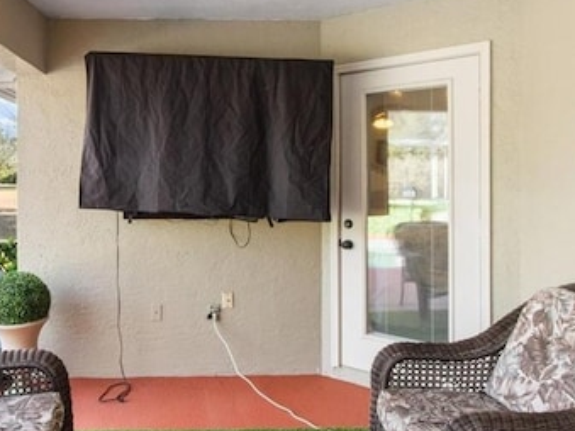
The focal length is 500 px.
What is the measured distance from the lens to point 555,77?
103 inches

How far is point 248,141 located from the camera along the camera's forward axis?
3143 mm

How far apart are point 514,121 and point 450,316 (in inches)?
47.6

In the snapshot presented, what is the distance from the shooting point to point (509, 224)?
9.78 feet

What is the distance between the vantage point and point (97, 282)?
11.0ft

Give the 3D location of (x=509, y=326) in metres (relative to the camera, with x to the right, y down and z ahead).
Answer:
(0.97, 0.49, 2.39)

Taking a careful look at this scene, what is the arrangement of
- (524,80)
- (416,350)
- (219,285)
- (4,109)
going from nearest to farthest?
(416,350)
(524,80)
(219,285)
(4,109)

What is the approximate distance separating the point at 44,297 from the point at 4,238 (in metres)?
1.94

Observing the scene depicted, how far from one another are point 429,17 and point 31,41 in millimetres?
2478

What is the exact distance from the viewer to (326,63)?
322cm

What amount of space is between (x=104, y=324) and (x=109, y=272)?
364mm

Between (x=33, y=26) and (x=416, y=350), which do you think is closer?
(x=416, y=350)

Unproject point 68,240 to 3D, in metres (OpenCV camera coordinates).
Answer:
(-1.51, 0.17, 3.31)

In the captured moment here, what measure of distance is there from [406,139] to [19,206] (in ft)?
8.55

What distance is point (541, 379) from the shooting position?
2068 millimetres

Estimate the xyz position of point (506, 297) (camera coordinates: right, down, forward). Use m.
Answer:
(1.22, 0.46, 3.03)

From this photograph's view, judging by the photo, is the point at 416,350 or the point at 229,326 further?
the point at 229,326

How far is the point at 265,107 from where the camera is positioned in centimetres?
318

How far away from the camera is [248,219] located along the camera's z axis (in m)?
3.27

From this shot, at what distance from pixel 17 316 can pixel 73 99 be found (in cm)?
146

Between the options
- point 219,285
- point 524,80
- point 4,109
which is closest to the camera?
point 524,80

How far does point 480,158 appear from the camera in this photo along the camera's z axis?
3039mm

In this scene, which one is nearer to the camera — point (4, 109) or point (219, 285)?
point (219, 285)
